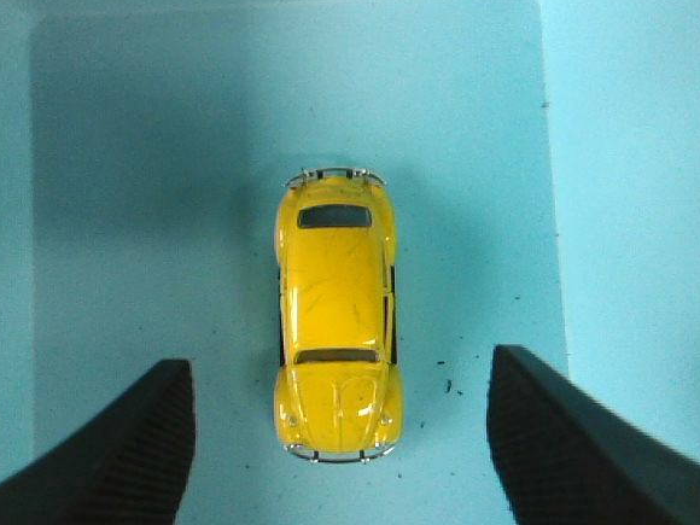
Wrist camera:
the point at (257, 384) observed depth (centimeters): 25.1
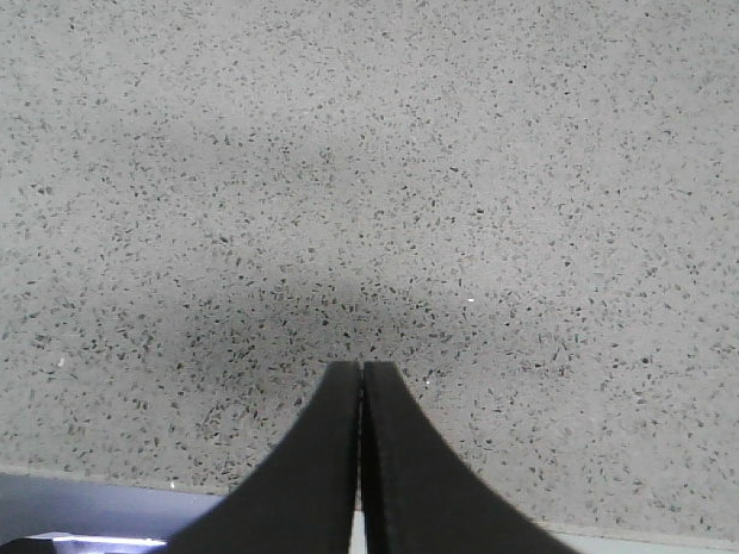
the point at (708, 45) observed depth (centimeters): 31.2
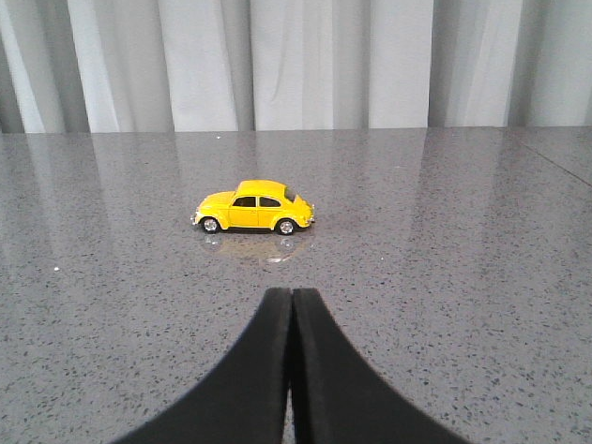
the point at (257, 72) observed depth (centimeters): 70.1
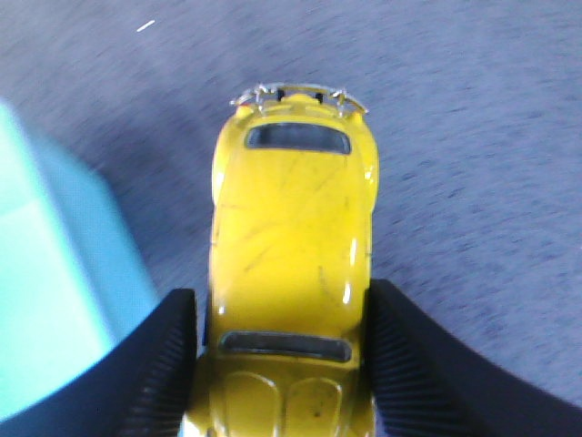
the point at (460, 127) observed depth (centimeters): 29.3
